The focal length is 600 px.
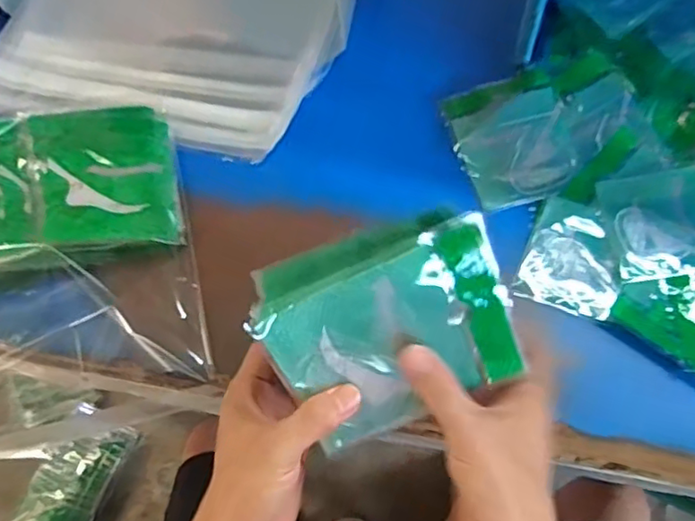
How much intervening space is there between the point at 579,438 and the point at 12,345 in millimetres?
464

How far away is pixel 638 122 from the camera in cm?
56.9

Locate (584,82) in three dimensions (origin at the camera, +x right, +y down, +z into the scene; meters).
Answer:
(0.230, -0.169, 0.588)

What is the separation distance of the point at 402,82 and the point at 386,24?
0.276 feet

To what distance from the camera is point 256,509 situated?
0.345 m

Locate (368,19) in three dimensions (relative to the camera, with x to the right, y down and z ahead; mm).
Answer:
(26, -267, 712)

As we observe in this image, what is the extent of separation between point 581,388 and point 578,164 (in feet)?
0.714

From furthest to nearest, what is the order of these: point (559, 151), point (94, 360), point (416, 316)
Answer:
point (559, 151), point (94, 360), point (416, 316)

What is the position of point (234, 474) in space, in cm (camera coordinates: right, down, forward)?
(-6.7, 12.8, 34.9)

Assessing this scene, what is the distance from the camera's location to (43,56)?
0.679 metres

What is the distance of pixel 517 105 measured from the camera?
58.7cm

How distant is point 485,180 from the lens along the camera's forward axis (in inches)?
22.23

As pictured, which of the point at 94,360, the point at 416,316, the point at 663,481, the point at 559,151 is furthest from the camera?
the point at 559,151

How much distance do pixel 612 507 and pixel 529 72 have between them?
1.566 ft

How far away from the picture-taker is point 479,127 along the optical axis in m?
0.585

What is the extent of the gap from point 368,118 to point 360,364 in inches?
14.66

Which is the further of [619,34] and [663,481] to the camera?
[619,34]

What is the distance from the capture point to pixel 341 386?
0.351m

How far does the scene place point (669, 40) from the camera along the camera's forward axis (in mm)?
591

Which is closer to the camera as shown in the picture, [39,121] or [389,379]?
[389,379]

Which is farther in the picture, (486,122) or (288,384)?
(486,122)

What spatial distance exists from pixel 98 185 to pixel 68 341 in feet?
0.444

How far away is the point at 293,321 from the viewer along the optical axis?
0.338m
